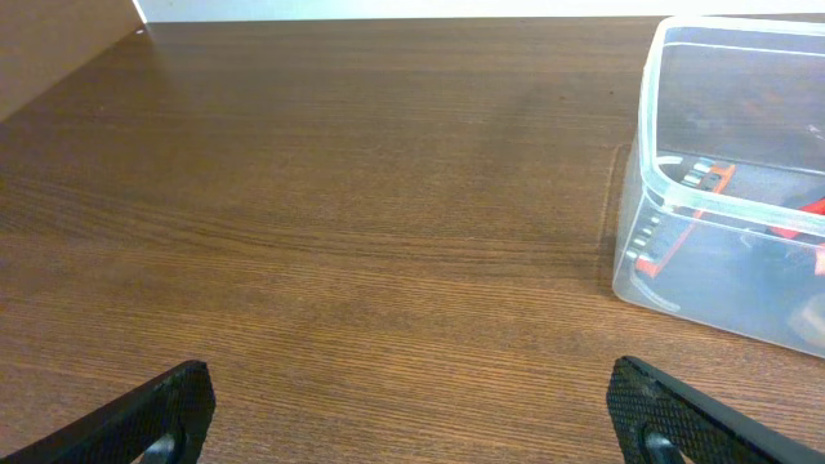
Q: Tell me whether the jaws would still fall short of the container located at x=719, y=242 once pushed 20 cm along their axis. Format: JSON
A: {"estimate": false}
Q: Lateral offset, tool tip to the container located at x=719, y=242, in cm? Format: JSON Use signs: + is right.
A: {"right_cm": 13.7}
